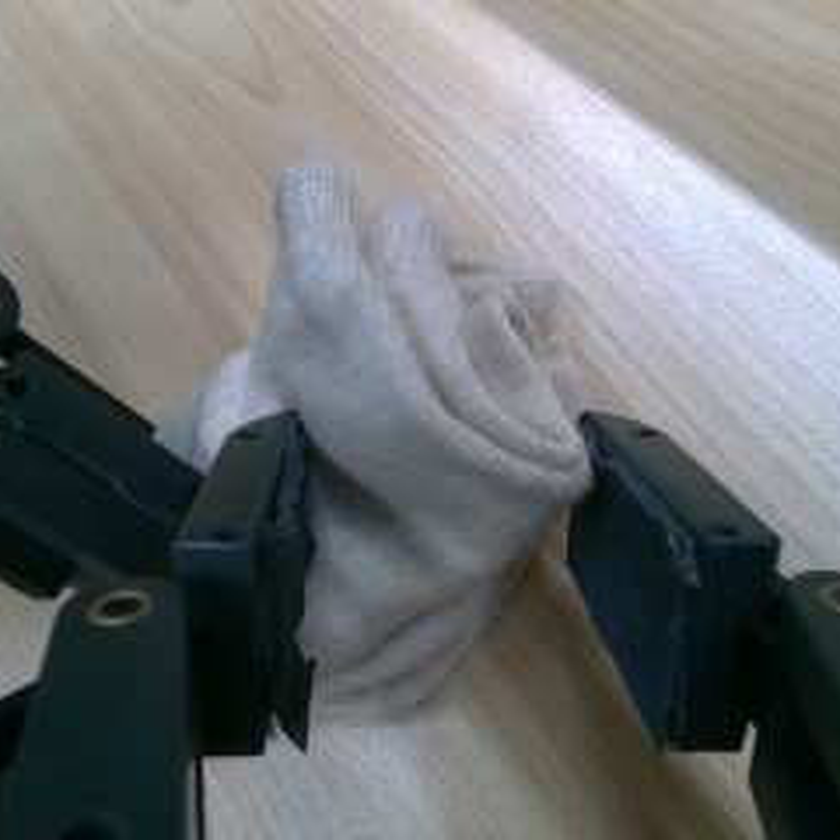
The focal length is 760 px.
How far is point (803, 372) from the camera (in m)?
0.113
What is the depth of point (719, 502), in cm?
7.1
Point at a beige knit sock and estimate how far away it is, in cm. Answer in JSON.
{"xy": [407, 351], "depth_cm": 7.9}
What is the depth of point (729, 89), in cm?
13.3
